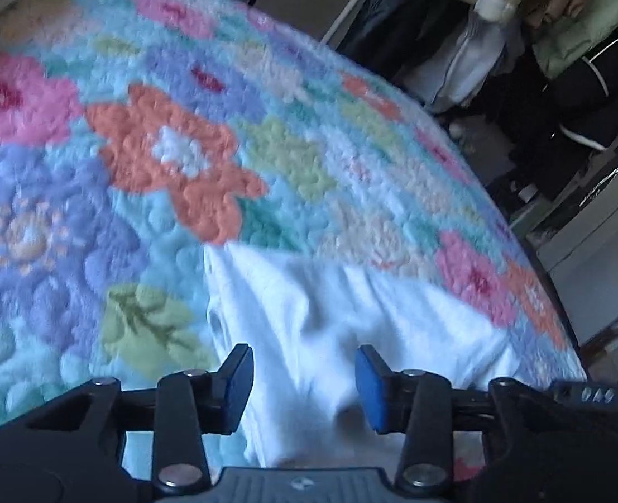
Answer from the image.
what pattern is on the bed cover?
colorful flowers
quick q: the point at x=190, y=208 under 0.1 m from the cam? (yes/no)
No.
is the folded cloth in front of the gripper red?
No, the folded cloth is white.
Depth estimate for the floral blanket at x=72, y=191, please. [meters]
0.245 m.
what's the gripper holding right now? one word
Nothing
